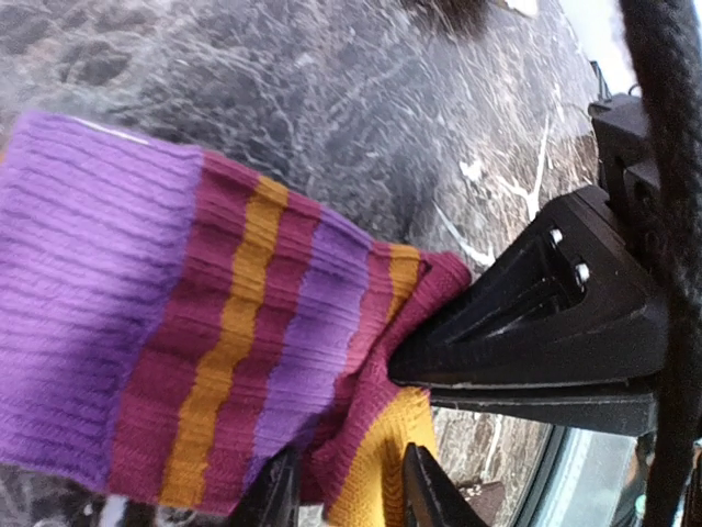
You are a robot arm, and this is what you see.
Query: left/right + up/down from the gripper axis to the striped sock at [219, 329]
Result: Go 3.1 cm left and 3.5 cm up.
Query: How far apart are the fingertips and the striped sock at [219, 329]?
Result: Something like 4.8 cm.
